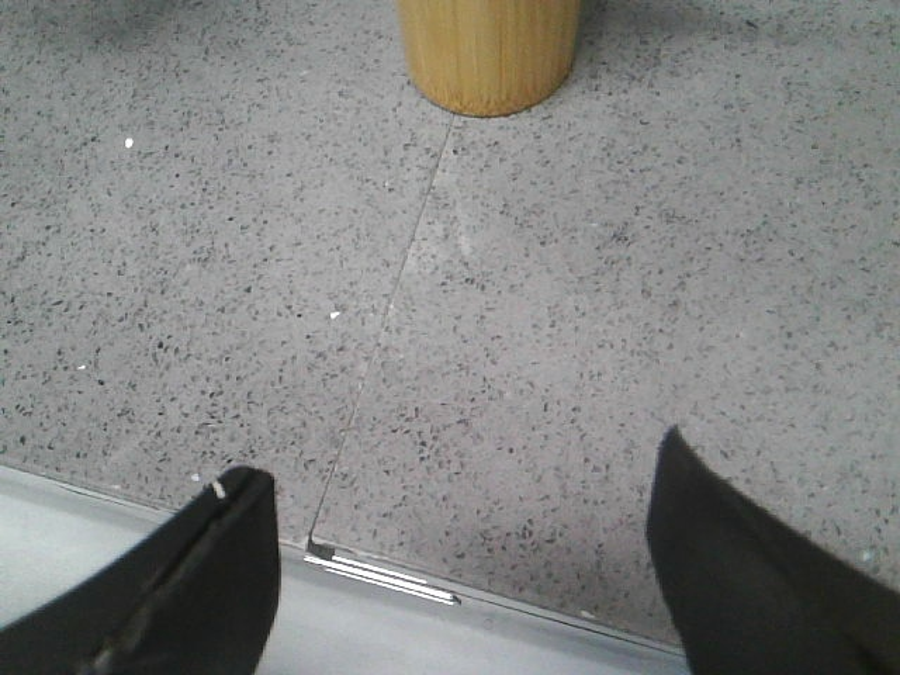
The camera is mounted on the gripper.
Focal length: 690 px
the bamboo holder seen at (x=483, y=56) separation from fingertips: 8.6 inches
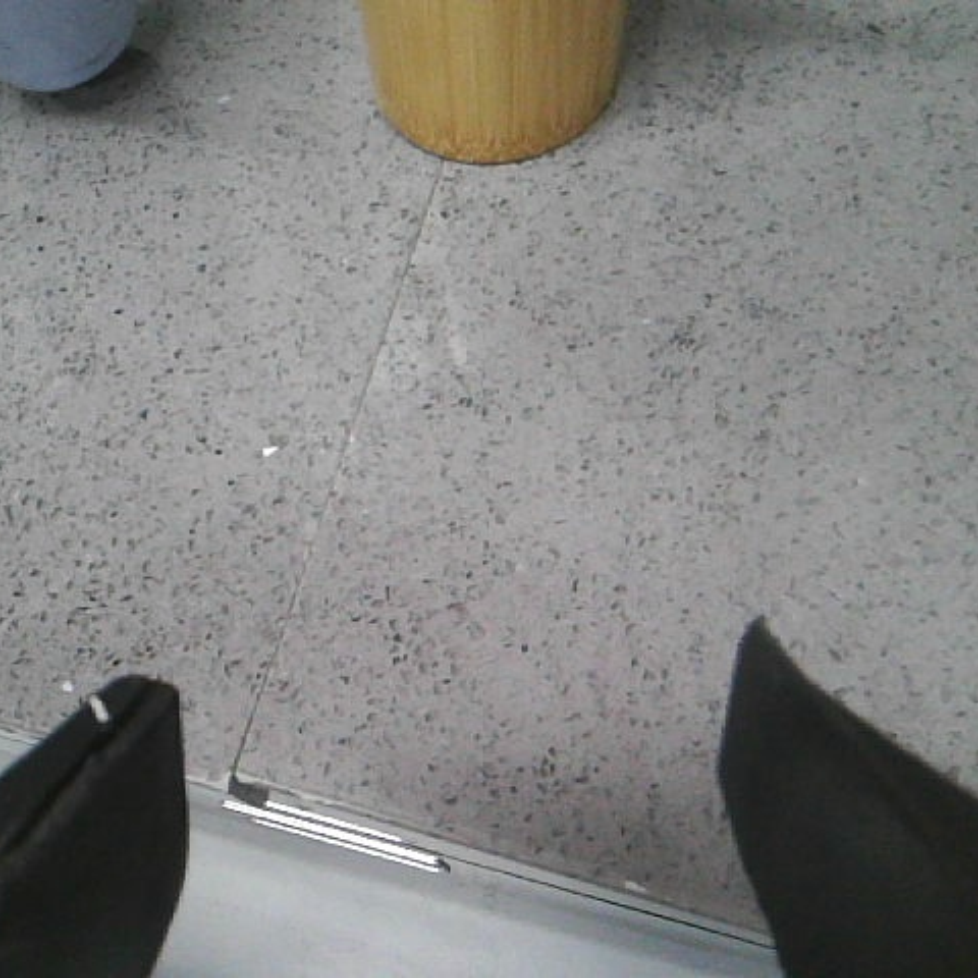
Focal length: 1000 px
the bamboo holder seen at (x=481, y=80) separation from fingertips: 8.7 inches
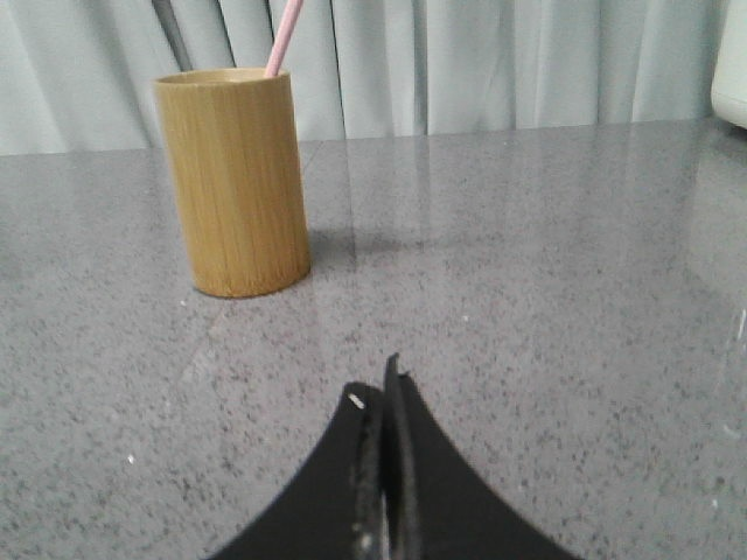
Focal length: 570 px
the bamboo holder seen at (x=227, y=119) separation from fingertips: 9.7 inches
